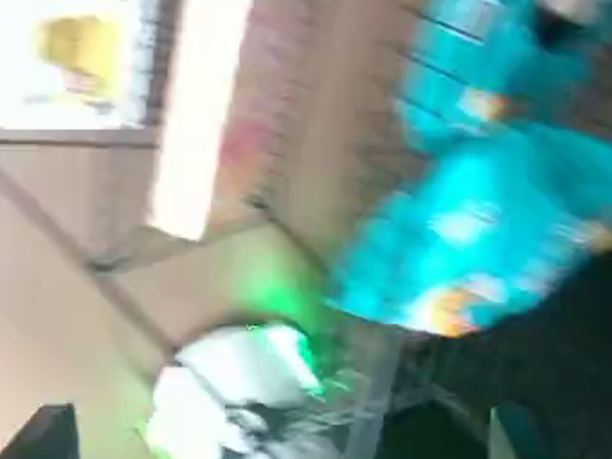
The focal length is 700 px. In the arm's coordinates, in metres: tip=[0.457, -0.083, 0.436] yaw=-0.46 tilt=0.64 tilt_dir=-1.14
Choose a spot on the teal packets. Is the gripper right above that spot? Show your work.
Teal packets: pixel (497, 220)
Spot straight below the gripper: (23, 15)
Error right in the image ≈ 0.084 m
Error up in the image ≈ 0.008 m (measured parallel to the ground, though from here the point appears below the landing spot)
Image right, in the arm's axes = (cos(yaw), sin(yaw)) = (cos(-0.46), sin(-0.46)) = (0.896, -0.444)
Image up, in the arm's axes = (-sin(yaw), cos(yaw)) = (0.444, 0.896)
Move = error right * image right + error up * image up = 0.084 * (0.896, -0.444) + 0.008 * (0.444, 0.896) = (0.079, -0.030) m
Target = tip + move = (0.457, -0.083) + (0.079, -0.030) = (0.536, -0.113) m
Length of the move = sqrt(0.079^2 + (-0.030)^2) = 0.085 m
Lined up (within 0.02 m)? 0.085 >= 0.02, so no
